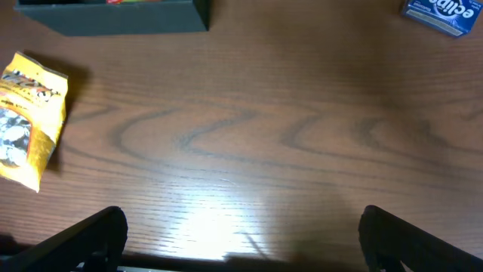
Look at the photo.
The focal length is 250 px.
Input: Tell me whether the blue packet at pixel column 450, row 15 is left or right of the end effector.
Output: I'm going with right.
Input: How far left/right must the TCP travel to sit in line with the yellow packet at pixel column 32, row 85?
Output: That's 26.5cm left.
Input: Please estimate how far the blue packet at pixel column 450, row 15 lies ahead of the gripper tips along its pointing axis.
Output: About 24.6cm.
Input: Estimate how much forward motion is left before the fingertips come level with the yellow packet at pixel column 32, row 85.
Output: Roughly 23.4cm ahead of the tips.
